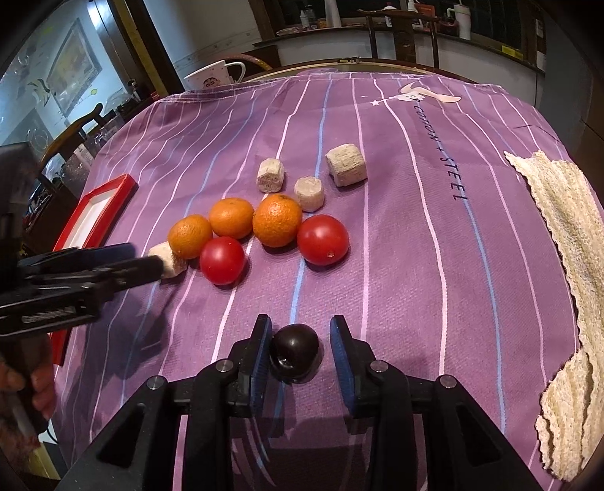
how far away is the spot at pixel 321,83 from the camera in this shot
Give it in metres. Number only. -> 0.364
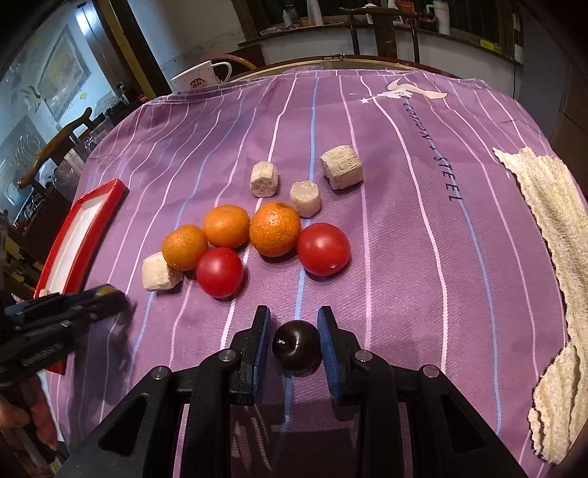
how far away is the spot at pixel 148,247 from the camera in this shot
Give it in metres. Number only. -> 0.196
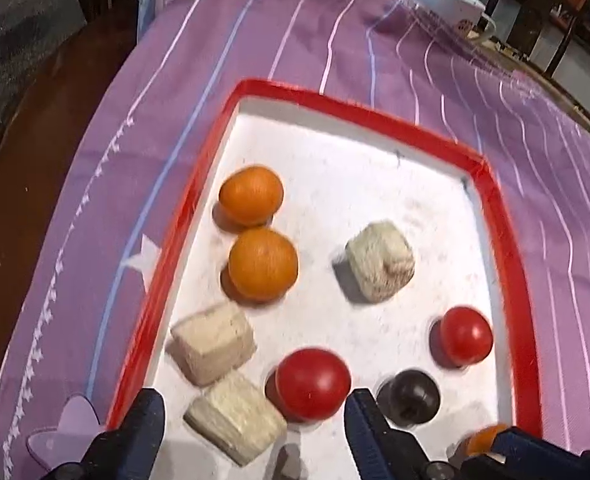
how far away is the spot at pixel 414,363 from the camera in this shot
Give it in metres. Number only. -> 0.192
